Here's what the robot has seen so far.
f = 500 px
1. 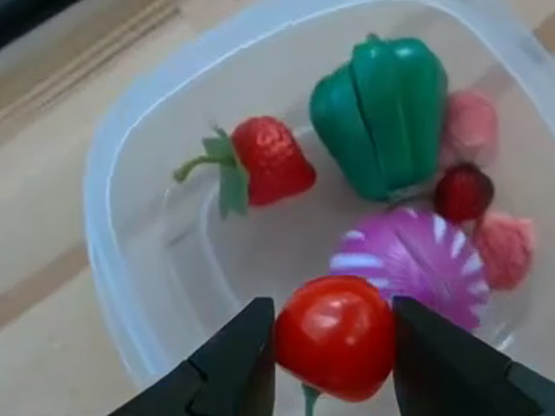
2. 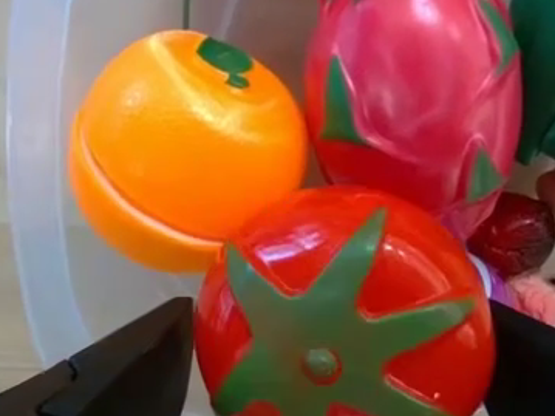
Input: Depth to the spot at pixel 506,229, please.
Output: It's roughly 13.0 cm from the lens.
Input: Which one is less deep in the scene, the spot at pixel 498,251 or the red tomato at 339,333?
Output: The red tomato at 339,333 is the nearer one.
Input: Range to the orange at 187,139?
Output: Maybe 10.1 cm.
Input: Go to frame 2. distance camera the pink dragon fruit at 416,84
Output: About 9.3 cm.
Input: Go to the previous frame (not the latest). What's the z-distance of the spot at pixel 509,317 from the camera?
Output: Depth: 20.0 cm.
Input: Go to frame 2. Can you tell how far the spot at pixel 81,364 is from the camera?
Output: It's 7.0 cm away.
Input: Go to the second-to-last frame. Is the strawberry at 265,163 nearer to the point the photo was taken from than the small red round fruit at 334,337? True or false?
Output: false
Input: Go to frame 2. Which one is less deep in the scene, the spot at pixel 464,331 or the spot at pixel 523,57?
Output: The spot at pixel 464,331 is in front.
